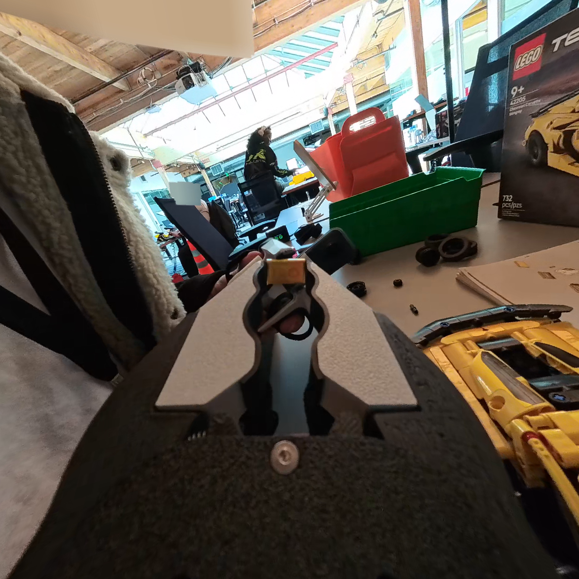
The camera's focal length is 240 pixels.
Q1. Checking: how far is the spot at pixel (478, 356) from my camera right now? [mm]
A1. 168 mm

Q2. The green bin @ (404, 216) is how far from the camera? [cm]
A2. 47.7 cm

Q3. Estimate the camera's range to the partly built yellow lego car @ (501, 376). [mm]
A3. 149 mm

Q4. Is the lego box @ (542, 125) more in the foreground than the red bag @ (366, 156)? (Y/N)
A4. Y

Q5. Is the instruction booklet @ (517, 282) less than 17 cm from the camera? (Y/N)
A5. N

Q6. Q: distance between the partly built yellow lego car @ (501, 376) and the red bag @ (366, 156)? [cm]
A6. 98.9 cm

